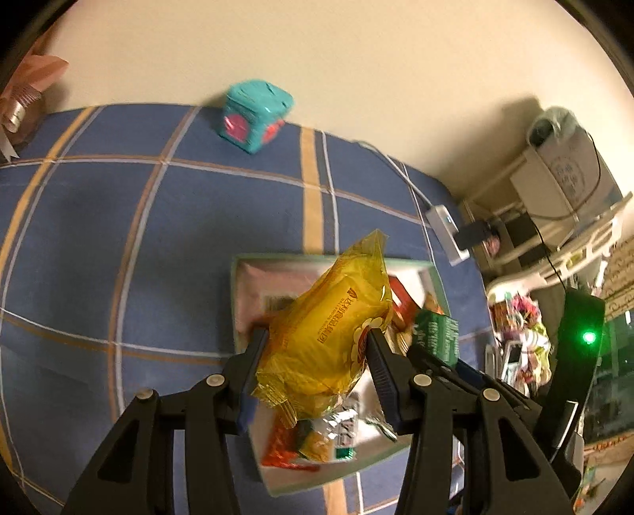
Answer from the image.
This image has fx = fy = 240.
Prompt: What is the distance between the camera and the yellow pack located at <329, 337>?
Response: The yellow pack located at <329, 337> sits about 108 mm away.

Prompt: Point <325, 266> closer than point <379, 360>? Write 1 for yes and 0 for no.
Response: 0

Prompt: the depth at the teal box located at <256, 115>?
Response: Looks like 255 mm.

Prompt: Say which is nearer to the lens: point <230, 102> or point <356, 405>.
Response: Point <356, 405>, it seems.

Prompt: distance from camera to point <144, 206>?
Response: About 220 mm from the camera.

